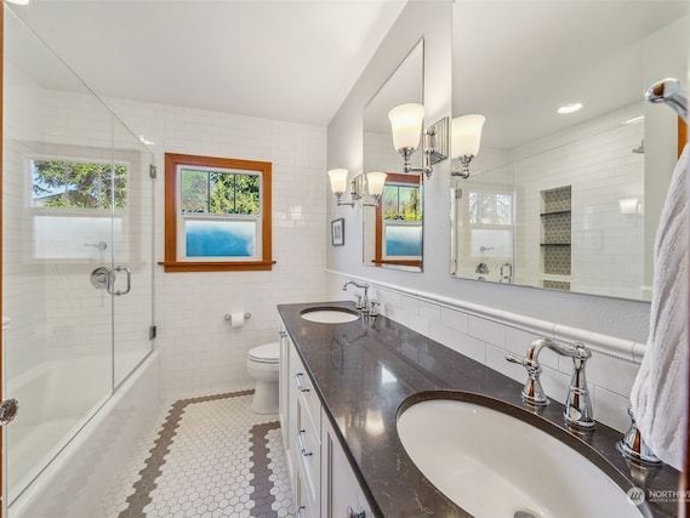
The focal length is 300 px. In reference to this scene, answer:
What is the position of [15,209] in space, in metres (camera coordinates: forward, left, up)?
(1.54, 1.84, 0.28)

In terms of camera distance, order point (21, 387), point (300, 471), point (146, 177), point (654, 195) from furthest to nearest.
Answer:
1. point (146, 177)
2. point (21, 387)
3. point (300, 471)
4. point (654, 195)

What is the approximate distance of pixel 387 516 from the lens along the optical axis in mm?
471

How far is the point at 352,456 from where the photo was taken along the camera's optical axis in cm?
60

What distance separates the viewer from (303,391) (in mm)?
1129

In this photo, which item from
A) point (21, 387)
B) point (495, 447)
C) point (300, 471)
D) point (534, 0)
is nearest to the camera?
point (495, 447)

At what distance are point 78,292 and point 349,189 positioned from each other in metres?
2.05

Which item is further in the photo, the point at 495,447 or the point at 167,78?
the point at 167,78

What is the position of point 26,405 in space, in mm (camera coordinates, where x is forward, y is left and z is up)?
(1468, 1695, -779)

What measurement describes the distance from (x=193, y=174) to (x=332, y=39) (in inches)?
60.6

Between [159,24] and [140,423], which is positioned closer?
[159,24]

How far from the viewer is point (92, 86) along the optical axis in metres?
2.03

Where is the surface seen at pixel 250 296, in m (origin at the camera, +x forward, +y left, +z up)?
(2.60, 0.86, -0.34)

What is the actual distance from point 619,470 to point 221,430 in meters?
2.09

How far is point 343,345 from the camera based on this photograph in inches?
49.4

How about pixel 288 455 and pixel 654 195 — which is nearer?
pixel 654 195

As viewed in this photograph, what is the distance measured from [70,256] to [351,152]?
210 cm

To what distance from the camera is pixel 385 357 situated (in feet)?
3.71

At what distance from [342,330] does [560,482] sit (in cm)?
95

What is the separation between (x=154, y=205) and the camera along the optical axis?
91.1 inches

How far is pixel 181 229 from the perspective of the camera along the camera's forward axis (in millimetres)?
2425

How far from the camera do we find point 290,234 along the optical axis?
273cm

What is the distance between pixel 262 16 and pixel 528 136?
147 cm
